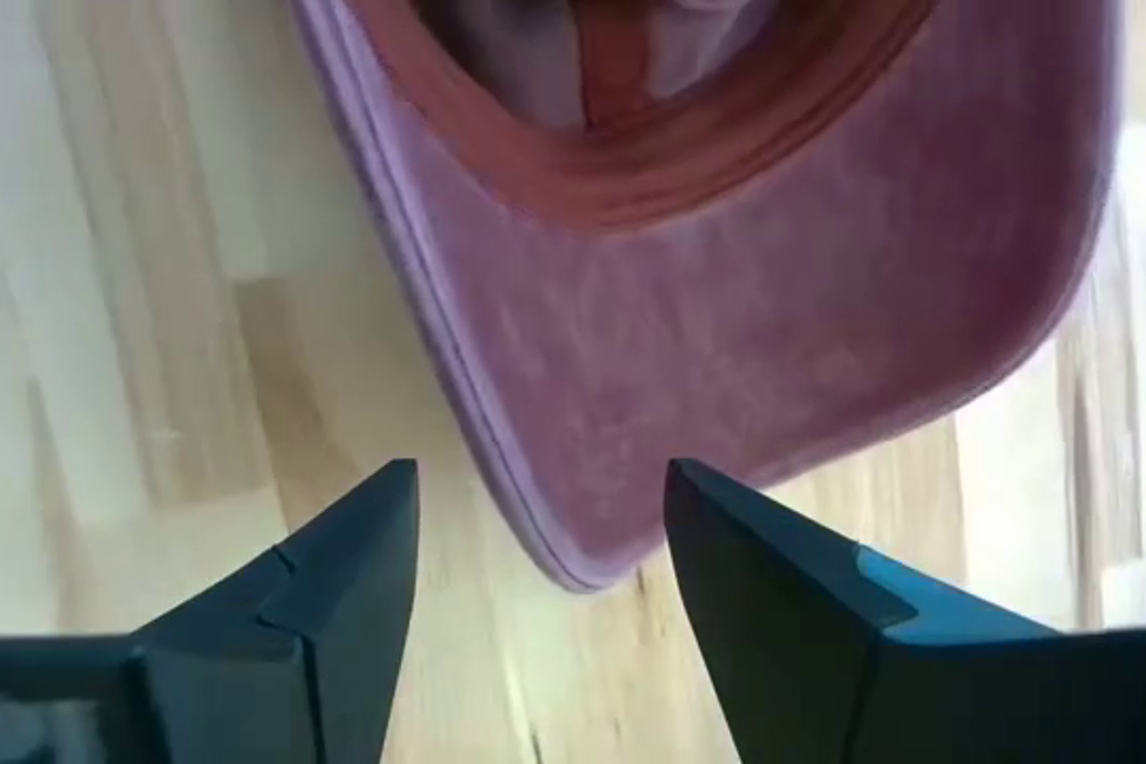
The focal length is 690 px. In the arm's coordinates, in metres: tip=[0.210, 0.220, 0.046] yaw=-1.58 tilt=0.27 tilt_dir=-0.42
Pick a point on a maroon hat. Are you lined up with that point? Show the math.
Maroon hat: at (737, 204)
Where the gripper would land: (544, 482)
Gap right in the image ≈ 0.053 m
Gap up in the image ≈ 0.054 m
Image right, in the arm's axes = (cos(yaw), sin(yaw)) = (cos(-1.58), sin(-1.58)) = (-0.009, -1.000)
Image up, in the arm's axes = (-sin(yaw), cos(yaw)) = (1.000, -0.009)
Move = gap right × image right + gap up × image up = 0.053 × (-0.009, -1.000) + 0.054 × (1.000, -0.009) = (0.054, -0.053) m
Target = tip + move = (0.210, 0.220) + (0.054, -0.053) = (0.264, 0.167) m
Distance to move = √(0.054² + (-0.053)²) = 0.076 m
Lined up (within 0.02 m)? 0.076 ≥ 0.02, so no
